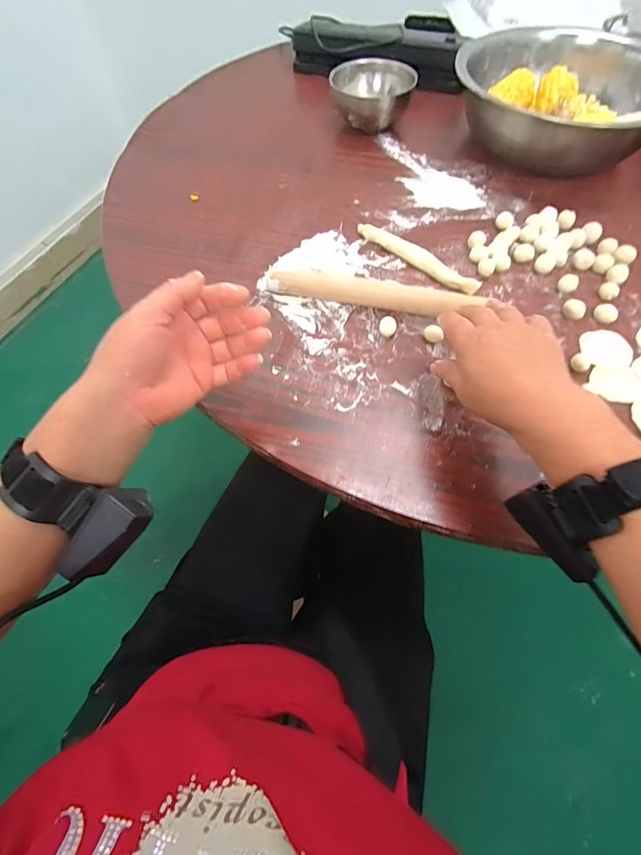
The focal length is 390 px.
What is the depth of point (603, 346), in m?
0.413
